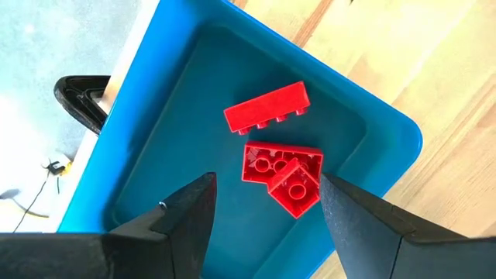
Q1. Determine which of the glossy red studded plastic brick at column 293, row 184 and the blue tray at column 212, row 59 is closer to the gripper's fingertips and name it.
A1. the glossy red studded plastic brick

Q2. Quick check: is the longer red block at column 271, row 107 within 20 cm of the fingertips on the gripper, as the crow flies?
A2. yes

